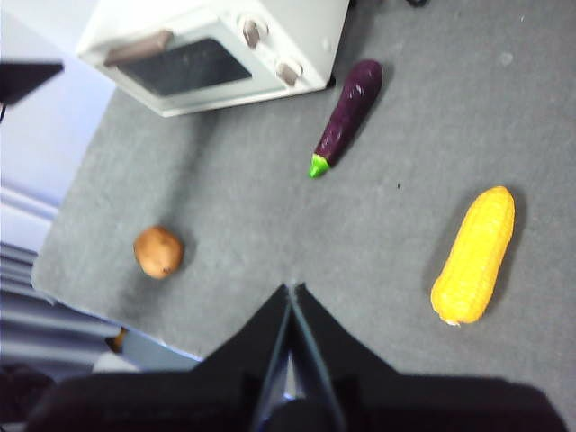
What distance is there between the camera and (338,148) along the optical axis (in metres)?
0.510

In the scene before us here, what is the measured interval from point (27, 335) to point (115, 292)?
1.068 m

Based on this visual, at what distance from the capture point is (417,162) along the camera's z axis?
1.524 feet

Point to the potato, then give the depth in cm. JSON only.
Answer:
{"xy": [159, 251], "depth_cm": 58.0}

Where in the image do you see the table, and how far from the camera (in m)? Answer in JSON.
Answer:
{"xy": [235, 234], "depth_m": 0.583}

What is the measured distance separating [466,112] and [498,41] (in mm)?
93

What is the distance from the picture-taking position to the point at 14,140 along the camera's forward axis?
1389 millimetres

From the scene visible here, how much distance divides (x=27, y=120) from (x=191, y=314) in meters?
1.240

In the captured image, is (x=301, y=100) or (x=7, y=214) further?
(x=7, y=214)

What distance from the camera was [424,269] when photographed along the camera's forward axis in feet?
1.364

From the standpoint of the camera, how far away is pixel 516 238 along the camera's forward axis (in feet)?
1.245

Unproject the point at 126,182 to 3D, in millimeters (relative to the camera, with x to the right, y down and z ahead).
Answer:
(-328, -63, 792)

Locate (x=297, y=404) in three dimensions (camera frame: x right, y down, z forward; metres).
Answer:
(0.000, 0.039, 0.083)

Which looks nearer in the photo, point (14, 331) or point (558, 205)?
point (558, 205)

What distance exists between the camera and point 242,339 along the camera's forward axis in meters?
0.091

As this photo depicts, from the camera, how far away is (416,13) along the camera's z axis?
1.798 feet

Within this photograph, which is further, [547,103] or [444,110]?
[444,110]

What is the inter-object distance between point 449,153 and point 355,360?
1.339ft

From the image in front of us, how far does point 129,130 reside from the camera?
0.861 meters
